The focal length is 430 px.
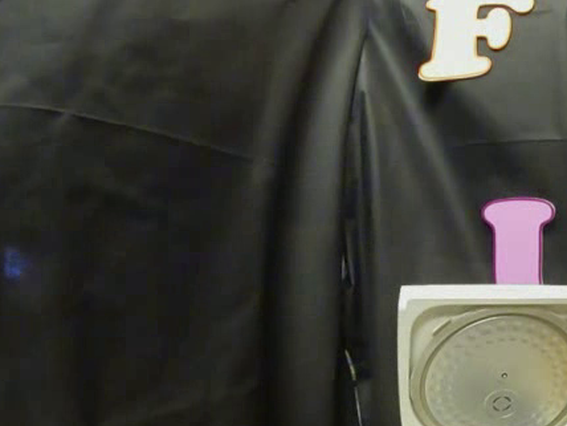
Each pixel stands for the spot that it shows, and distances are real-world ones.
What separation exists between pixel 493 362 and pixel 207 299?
15.53 inches

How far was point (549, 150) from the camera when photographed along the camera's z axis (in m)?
0.742

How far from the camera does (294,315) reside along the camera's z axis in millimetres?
763

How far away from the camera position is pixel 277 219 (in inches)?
30.60

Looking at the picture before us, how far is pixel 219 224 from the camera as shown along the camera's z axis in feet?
2.062

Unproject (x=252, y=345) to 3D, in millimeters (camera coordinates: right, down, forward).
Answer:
(-60, 230, 649)

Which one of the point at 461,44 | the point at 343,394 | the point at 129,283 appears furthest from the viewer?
the point at 461,44

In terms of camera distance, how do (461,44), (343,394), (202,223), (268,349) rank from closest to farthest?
(202,223) < (268,349) < (343,394) < (461,44)

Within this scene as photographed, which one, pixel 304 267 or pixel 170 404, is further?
pixel 304 267

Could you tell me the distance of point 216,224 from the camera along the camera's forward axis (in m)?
0.625

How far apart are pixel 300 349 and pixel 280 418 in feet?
0.502

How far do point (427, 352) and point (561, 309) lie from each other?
0.488 feet

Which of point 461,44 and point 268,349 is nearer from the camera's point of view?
point 268,349

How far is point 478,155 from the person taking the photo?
85.1 centimetres

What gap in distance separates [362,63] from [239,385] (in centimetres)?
87.4

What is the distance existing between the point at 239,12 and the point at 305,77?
0.249 meters

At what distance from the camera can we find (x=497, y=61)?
868 millimetres

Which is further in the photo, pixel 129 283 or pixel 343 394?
pixel 343 394

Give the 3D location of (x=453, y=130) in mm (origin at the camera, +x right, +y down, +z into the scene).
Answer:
(376, -223, 905)

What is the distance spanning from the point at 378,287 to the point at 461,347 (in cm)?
45.6

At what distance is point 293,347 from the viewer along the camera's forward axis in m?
0.747

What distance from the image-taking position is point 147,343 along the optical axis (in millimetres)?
498

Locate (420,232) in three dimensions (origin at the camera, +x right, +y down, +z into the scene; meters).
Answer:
(0.293, 0.047, 0.872)
